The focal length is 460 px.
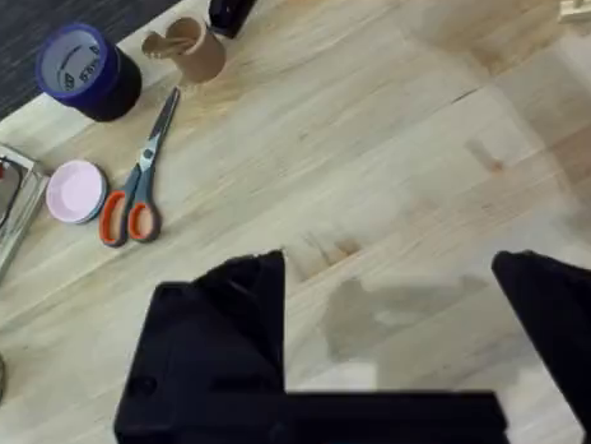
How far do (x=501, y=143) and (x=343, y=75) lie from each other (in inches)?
7.33

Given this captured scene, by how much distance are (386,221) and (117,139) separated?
354mm

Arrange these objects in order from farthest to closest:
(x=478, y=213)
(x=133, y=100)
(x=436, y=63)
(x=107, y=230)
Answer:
1. (x=133, y=100)
2. (x=107, y=230)
3. (x=436, y=63)
4. (x=478, y=213)

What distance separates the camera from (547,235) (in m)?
0.449

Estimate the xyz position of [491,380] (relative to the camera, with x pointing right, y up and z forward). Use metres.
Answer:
(0.182, -0.148, 0.434)

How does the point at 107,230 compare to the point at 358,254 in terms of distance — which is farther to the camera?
the point at 107,230

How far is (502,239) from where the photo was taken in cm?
45.8

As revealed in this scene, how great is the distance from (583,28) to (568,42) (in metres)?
0.021

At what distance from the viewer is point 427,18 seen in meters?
0.525

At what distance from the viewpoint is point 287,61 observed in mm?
555

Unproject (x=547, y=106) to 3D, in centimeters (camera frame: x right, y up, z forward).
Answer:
(25.3, 11.6, 47.5)

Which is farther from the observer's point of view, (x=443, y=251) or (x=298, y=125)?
(x=298, y=125)

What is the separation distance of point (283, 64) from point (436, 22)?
17.7 centimetres

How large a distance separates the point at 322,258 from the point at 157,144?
0.249 meters

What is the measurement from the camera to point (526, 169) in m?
0.466

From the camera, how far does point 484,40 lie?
0.504m

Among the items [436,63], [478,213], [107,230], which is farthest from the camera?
[107,230]

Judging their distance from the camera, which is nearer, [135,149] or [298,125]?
[298,125]

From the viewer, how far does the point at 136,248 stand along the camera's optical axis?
1.804 ft

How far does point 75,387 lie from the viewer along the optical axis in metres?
0.530

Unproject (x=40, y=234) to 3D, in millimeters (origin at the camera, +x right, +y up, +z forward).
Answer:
(-328, -16, 587)

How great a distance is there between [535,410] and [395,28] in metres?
0.416

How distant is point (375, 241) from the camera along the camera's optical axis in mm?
486
